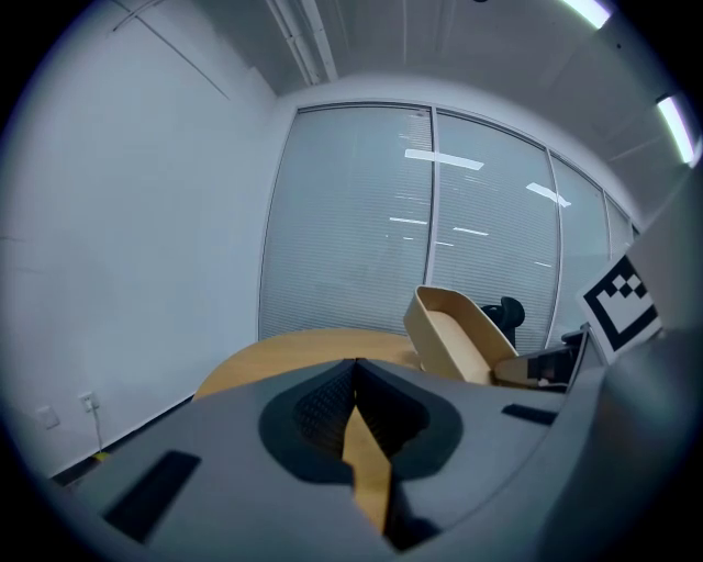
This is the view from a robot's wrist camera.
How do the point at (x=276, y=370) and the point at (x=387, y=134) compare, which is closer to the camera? The point at (x=276, y=370)
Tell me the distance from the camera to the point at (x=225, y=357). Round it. Approximately 0.84 meters
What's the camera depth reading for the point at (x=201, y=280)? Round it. Approximately 0.70 meters
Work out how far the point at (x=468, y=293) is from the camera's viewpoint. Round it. Approximately 0.85 meters
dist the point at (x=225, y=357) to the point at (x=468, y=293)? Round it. Approximately 1.54 meters
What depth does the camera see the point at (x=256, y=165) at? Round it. Approximately 0.85 meters
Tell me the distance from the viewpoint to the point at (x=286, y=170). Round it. Approximately 0.94 meters
